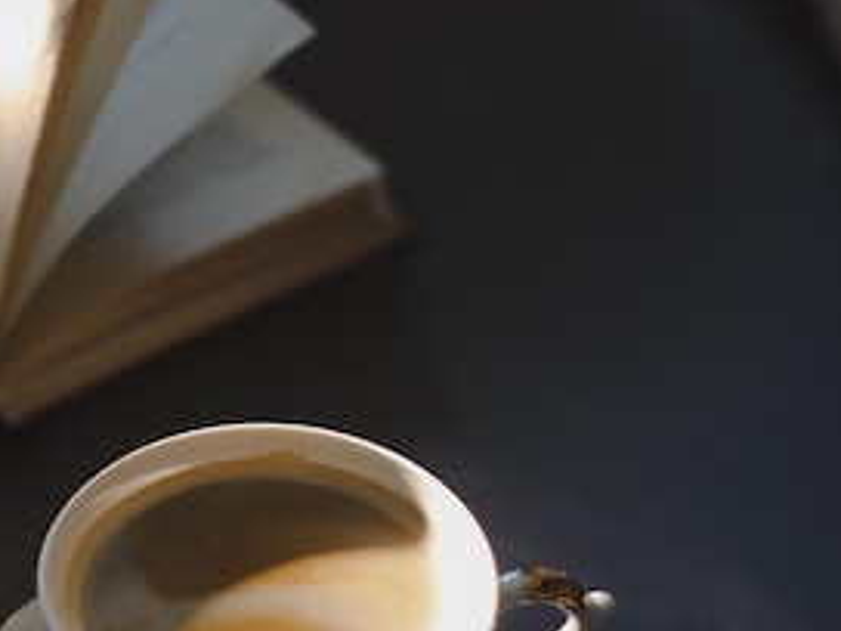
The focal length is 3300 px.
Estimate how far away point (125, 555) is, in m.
0.695
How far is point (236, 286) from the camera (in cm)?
86.0
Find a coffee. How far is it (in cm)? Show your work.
Pixel: (258, 595)
Opposite edges: (66, 586), (431, 601)
Apparent span = sqrt((431 - 66)^2 + (601 - 586)^2) = 365 px
Actual span: about 7.6 cm
Depth = focal length * actual span / apparent span = 3300 * 7.6 / 365 = 68.7 cm
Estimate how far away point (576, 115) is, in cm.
94.4
